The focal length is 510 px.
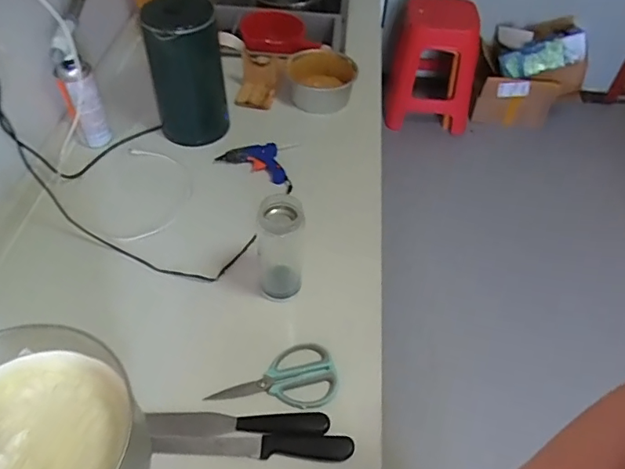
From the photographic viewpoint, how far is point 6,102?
823 mm

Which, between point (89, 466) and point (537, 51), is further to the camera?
point (537, 51)

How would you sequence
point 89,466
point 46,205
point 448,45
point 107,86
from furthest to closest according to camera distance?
point 448,45 > point 107,86 > point 46,205 > point 89,466

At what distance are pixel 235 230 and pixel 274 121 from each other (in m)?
0.315

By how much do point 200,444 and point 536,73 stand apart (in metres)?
2.289

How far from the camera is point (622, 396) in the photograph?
0.355 m

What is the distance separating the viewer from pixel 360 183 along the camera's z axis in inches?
47.61

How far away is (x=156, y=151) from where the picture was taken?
39.94 inches

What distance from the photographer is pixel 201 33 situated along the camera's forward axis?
898 millimetres

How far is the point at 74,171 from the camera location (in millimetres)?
943

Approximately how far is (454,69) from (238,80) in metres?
1.373

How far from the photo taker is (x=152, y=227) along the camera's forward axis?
3.079 feet

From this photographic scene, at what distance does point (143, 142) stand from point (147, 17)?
246mm

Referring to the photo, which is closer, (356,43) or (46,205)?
(46,205)

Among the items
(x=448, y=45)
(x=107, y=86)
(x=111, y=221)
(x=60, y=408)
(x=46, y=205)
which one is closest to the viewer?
(x=60, y=408)

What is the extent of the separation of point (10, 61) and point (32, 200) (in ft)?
0.828

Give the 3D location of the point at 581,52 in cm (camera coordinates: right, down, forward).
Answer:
(128.8, -87.3, 243.7)

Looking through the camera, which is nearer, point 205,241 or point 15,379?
point 15,379

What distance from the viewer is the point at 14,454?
18.96 inches

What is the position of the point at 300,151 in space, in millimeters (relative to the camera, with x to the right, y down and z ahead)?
(-27, -188, 1157)

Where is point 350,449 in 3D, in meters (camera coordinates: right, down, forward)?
(0.049, 0.281, 0.665)

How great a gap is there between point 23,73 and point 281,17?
737 mm

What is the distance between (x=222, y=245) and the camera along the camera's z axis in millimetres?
944
